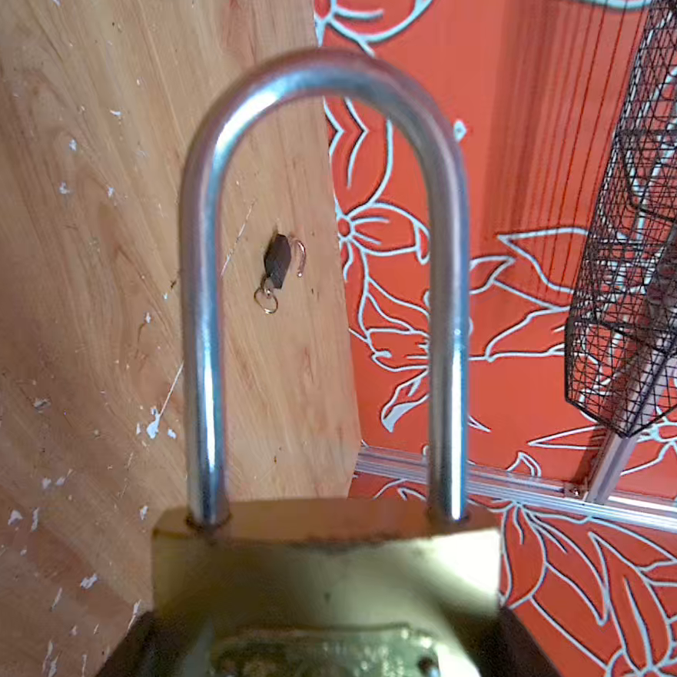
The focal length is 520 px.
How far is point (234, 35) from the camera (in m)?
0.329
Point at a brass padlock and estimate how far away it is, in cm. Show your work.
Pixel: (326, 607)
Edges: (187, 433), (465, 433)
Apparent size = 465 - 187 = 278 px
True size ~ 4.5 cm
Distance from the camera = focal length * true size / apparent size = 520 * 4.5 / 278 = 8.4 cm
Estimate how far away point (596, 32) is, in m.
0.443
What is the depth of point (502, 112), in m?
0.507
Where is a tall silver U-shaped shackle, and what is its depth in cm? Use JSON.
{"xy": [311, 73], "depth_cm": 7.7}
